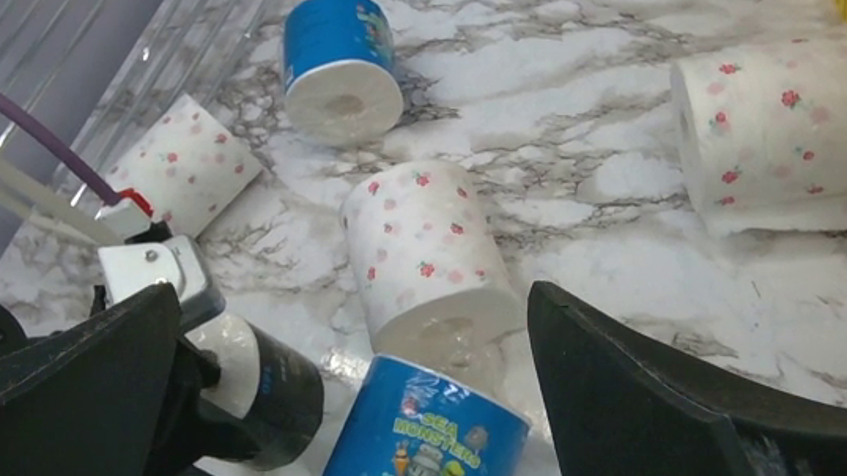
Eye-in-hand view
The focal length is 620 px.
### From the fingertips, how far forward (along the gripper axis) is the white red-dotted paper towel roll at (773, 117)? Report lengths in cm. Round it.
20 cm

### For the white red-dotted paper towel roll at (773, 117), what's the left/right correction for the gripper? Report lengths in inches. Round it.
10 in to the right

